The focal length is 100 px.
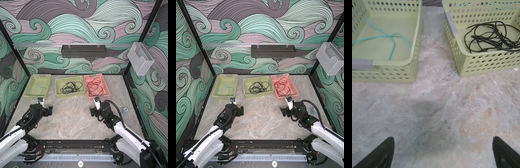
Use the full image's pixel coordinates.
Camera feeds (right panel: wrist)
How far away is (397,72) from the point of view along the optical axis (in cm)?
21.1

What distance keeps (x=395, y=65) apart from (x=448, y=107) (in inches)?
5.35

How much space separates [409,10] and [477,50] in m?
0.277

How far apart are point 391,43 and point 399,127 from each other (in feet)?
0.765

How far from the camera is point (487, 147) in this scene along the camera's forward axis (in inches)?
7.28

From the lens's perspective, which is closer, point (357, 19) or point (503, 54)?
point (503, 54)

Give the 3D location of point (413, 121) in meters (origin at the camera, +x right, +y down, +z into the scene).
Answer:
(-0.046, 0.075, 0.209)

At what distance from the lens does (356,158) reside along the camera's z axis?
0.182 metres

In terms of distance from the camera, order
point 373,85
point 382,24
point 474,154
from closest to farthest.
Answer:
1. point 474,154
2. point 373,85
3. point 382,24

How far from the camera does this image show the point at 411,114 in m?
0.216

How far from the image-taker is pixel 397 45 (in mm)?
305

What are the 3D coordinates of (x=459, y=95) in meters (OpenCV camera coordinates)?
(0.057, 0.026, 0.235)

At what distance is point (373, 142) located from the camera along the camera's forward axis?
19.3cm

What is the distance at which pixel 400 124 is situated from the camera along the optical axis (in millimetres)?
207

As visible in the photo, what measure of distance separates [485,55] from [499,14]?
0.844 feet

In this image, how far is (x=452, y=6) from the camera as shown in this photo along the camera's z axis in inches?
11.66

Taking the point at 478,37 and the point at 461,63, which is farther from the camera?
the point at 478,37
